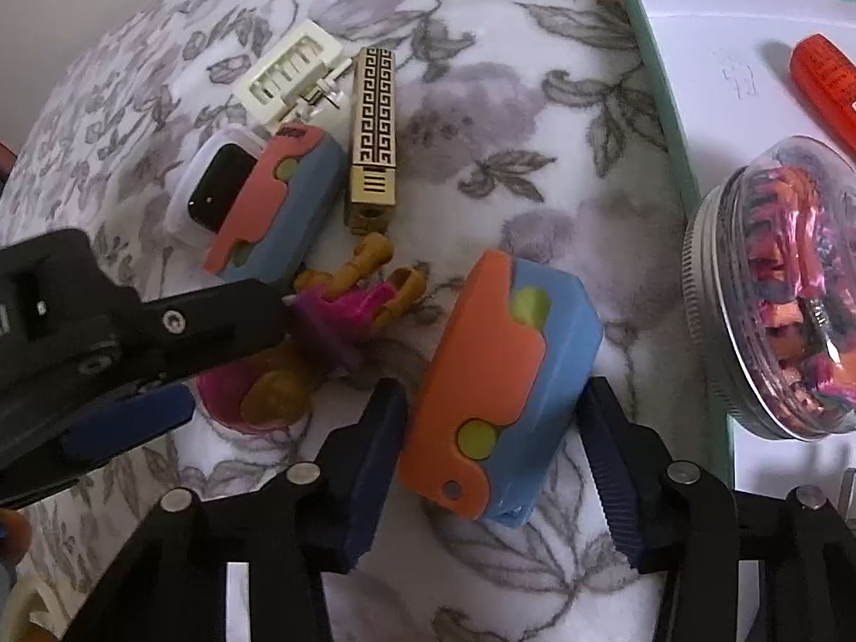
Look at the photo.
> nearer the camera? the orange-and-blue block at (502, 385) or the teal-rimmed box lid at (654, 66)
the orange-and-blue block
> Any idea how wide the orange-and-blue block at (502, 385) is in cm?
4.1 cm
